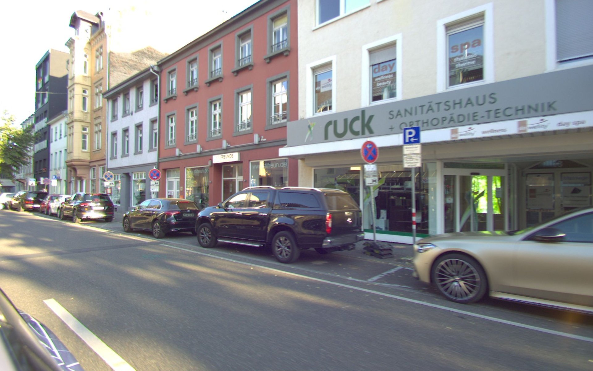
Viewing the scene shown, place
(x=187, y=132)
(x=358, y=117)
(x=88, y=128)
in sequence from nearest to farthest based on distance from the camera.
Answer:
1. (x=358, y=117)
2. (x=187, y=132)
3. (x=88, y=128)

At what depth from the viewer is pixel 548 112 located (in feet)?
21.0

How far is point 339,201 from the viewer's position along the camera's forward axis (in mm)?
6985

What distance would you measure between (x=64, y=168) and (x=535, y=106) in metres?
42.1

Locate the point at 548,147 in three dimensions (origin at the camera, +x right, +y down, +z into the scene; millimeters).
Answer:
(5858, -819, 7037)

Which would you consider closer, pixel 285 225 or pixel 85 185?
pixel 285 225

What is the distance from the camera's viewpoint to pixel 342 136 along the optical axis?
9647 millimetres

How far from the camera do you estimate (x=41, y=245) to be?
29.8ft

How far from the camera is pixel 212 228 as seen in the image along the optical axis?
355 inches

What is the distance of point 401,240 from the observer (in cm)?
953

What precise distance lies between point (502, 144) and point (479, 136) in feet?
2.41

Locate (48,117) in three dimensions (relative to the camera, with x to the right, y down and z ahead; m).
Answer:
(-31.75, -8.51, 40.09)

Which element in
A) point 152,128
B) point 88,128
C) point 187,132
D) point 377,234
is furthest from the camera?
point 88,128

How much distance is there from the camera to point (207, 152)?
16510mm

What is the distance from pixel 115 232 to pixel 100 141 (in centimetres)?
1884

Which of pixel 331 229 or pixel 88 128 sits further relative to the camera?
pixel 88 128

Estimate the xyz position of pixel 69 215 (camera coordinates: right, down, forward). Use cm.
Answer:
(-1245, 171, 1722)

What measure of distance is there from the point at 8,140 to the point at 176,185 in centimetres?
2722

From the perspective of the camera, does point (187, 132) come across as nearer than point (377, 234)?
No

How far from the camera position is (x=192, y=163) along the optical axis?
57.1 feet

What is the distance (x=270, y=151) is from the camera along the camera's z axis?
13.4m

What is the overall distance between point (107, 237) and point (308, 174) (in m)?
7.69

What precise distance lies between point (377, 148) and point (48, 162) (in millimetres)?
46006
